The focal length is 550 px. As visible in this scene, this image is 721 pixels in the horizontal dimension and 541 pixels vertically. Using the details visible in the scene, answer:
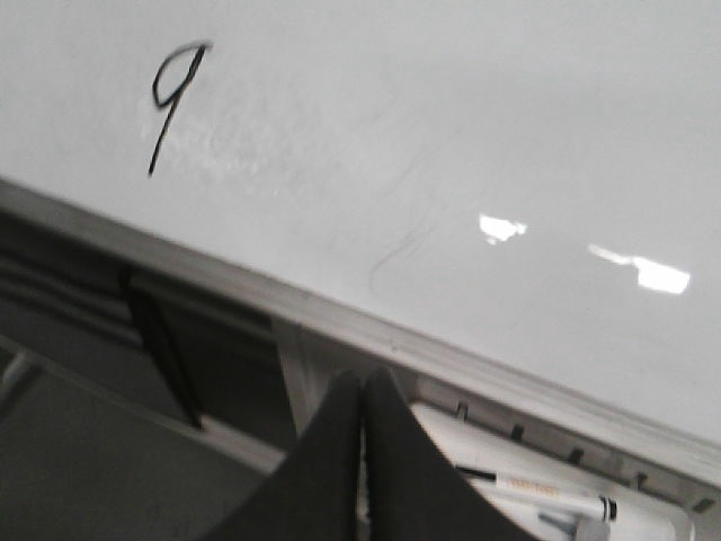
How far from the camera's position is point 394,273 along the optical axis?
28.7cm

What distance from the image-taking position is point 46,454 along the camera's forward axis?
111.1 centimetres

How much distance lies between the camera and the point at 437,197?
0.275 m

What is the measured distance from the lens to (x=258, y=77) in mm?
298

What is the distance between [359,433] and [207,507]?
108.5 centimetres

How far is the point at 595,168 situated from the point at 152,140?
24.1 centimetres

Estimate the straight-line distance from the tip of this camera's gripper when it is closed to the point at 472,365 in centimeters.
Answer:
16.9

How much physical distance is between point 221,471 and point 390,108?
38.81 inches

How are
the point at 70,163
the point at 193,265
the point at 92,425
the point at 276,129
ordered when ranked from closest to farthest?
the point at 276,129 < the point at 193,265 < the point at 70,163 < the point at 92,425

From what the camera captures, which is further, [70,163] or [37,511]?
[37,511]

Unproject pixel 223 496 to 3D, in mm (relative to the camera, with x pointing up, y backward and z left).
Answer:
(-449, -1050, 267)

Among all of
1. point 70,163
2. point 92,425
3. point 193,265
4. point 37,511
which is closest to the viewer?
point 193,265

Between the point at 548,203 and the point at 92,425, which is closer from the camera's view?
the point at 548,203

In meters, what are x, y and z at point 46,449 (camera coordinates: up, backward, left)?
(-0.382, -1.118, 0.640)

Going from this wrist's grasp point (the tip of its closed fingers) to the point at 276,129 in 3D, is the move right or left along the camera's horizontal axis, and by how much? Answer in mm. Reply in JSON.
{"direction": "left", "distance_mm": 49}

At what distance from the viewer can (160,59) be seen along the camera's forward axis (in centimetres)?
31.6

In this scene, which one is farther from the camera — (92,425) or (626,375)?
(92,425)

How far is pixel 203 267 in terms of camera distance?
32.2cm

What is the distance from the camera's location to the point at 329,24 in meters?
0.281

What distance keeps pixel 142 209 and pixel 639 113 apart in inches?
10.65

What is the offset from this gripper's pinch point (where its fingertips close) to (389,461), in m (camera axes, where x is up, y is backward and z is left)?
(0.003, 0.039, -0.003)

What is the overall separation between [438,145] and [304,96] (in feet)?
0.252

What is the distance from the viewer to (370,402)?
9.6 centimetres

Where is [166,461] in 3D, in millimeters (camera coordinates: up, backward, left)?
(-400, -1097, 393)

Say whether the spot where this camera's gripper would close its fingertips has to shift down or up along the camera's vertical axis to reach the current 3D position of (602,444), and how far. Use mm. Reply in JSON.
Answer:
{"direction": "down", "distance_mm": 54}

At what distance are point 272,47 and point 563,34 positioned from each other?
145 mm

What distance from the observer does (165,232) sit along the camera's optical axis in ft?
1.081
